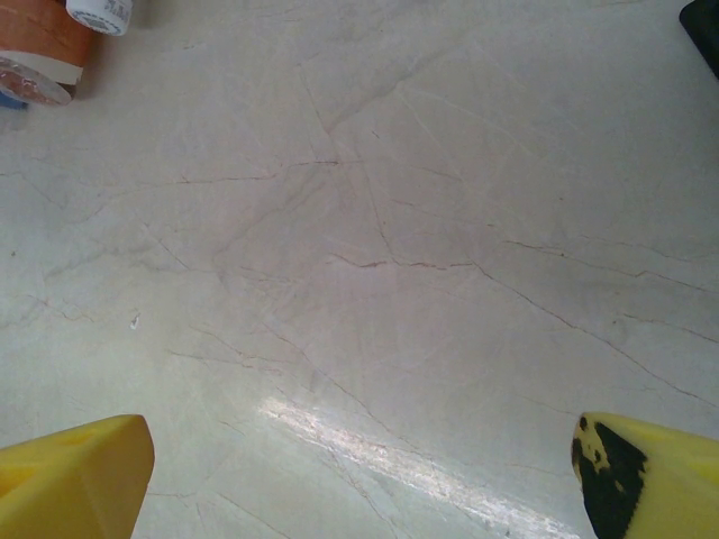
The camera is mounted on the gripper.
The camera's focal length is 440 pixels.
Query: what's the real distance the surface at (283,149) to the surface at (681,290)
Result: They're about 18.3 cm apart.
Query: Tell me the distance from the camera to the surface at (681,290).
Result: 15.6 cm or so.
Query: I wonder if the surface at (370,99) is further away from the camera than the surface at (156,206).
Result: No.
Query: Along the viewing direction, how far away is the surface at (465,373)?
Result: Roughly 18.6 cm.
